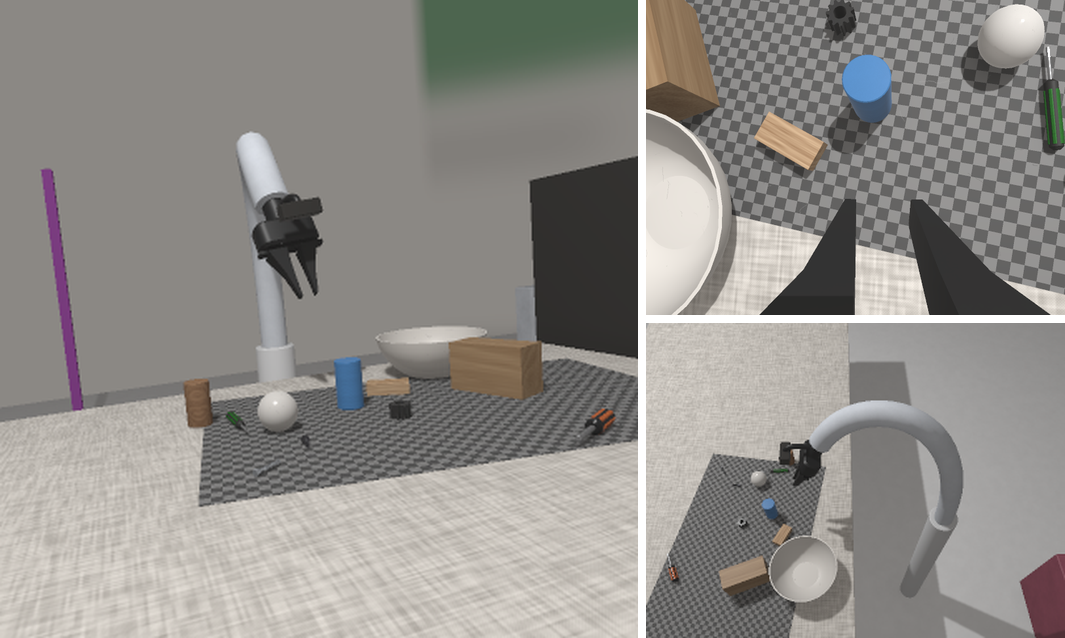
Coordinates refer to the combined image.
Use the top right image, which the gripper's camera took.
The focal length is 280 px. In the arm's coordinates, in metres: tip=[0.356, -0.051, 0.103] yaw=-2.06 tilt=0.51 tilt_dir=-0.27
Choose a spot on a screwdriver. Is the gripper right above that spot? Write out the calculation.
Screwdriver: at (1052, 110)
Where the gripper would land: (888, 197)
Error right in the image ≈ 0.145 m
Error up in the image ≈ 0.078 m
Image right, in the arm's axes = (cos(yaw), sin(yaw)) = (cos(-2.06), sin(-2.06)) = (-0.470, -0.883)
Image up, in the arm's axes = (-sin(yaw), cos(yaw)) = (0.883, -0.470)
Move = error right · image right + error up · image up = 0.145 · (-0.470, -0.883) + 0.078 · (0.883, -0.470) = (0.001, -0.165) m
New position = tip + move = (0.356, -0.051) + (0.001, -0.165) = (0.357, -0.216) m
Length of the move = √(0.001² + (-0.165)²) = 0.165 m
Lined up (within 0.02 m)? 0.165 ≥ 0.02, so no
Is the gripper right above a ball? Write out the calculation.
Ball: at (1010, 36)
Where the gripper would land: (888, 197)
Error right in the image ≈ 0.100 m
Error up in the image ≈ 0.130 m
Image right, in the arm's axes = (cos(yaw), sin(yaw)) = (cos(-2.06), sin(-2.06)) = (-0.470, -0.883)
Image up, in the arm's axes = (-sin(yaw), cos(yaw)) = (0.883, -0.470)
Move = error right · image right + error up · image up = 0.100 · (-0.470, -0.883) + 0.130 · (0.883, -0.470) = (0.068, -0.149) m
New position = tip + move = (0.356, -0.051) + (0.068, -0.149) = (0.424, -0.200) m
Length of the move = √(0.068² + (-0.149)²) = 0.164 m
Lined up (within 0.02 m)? 0.164 ≥ 0.02, so no
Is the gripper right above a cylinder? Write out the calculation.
Cylinder: at (868, 87)
Where the gripper would land: (888, 197)
Error right in the image ≈ -0.014 m
Error up in the image ≈ 0.086 m
Image right, in the arm's axes = (cos(yaw), sin(yaw)) = (cos(-2.06), sin(-2.06)) = (-0.470, -0.883)
Image up, in the arm's axes = (-sin(yaw), cos(yaw)) = (0.883, -0.470)
Move = error right · image right + error up · image up = -0.014 · (-0.470, -0.883) + 0.086 · (0.883, -0.470) = (0.083, -0.028) m
New position = tip + move = (0.356, -0.051) + (0.083, -0.028) = (0.439, -0.079) m
Length of the move = √(0.083² + (-0.028)²) = 0.088 m
Lined up (within 0.02 m)? 0.088 ≥ 0.02, so no
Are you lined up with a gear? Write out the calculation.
Gear: at (841, 13)
Where the gripper would land: (888, 197)
Error right in the image ≈ -0.047 m
Error up in the image ≈ 0.189 m
Image right, in the arm's axes = (cos(yaw), sin(yaw)) = (cos(-2.06), sin(-2.06)) = (-0.470, -0.883)
Image up, in the arm's axes = (-sin(yaw), cos(yaw)) = (0.883, -0.470)
Move = error right · image right + error up · image up = -0.047 · (-0.470, -0.883) + 0.189 · (0.883, -0.470) = (0.189, -0.047) m
New position = tip + move = (0.356, -0.051) + (0.189, -0.047) = (0.545, -0.098) m
Length of the move = √(0.189² + (-0.047)²) = 0.195 m
Lined up (within 0.02 m)? 0.195 ≥ 0.02, so no
